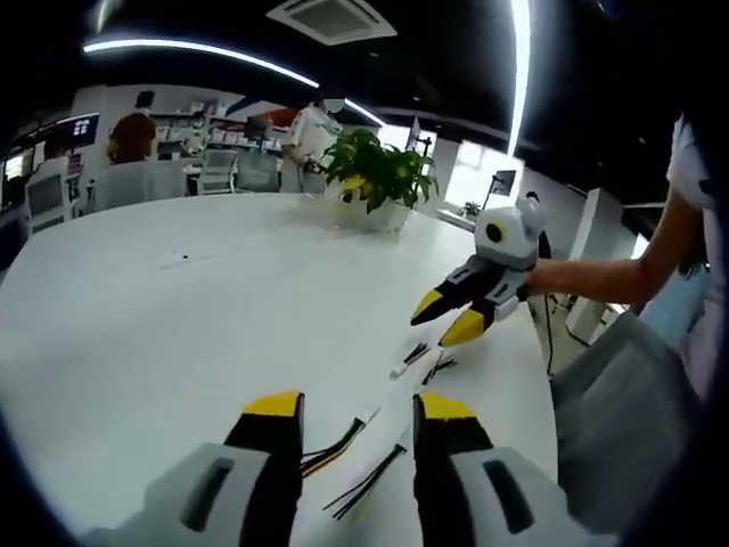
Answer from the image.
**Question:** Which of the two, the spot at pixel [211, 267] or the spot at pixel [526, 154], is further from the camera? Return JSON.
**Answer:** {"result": "spot at pixel [526, 154]"}

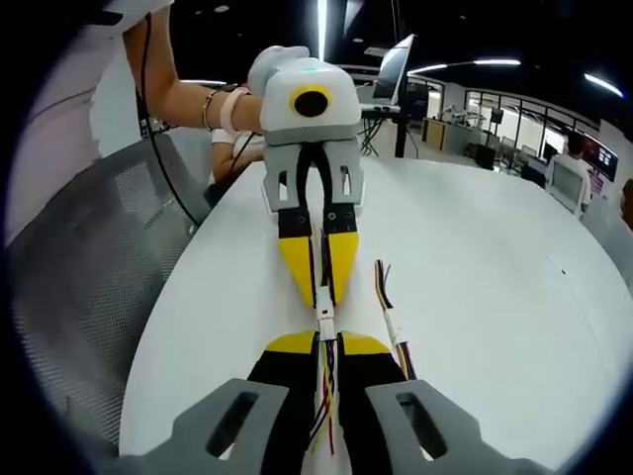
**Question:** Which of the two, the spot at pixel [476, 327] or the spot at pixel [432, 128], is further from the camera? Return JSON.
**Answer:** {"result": "spot at pixel [432, 128]"}

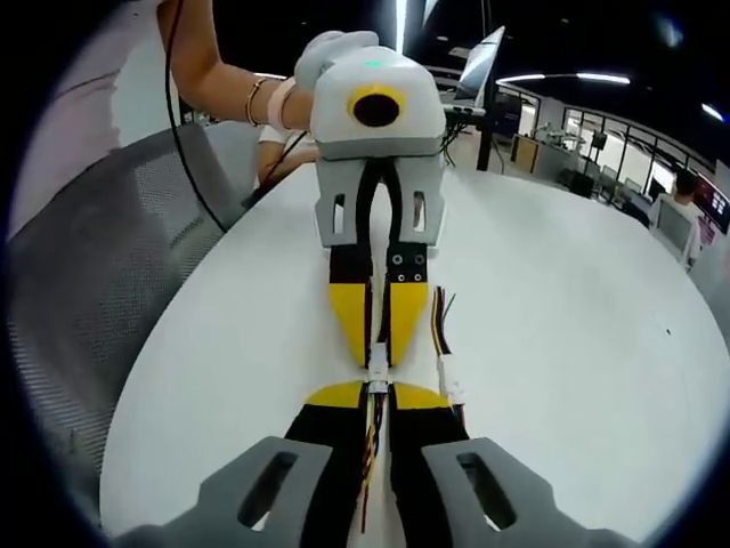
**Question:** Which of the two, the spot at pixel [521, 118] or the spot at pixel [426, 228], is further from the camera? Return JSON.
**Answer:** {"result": "spot at pixel [521, 118]"}

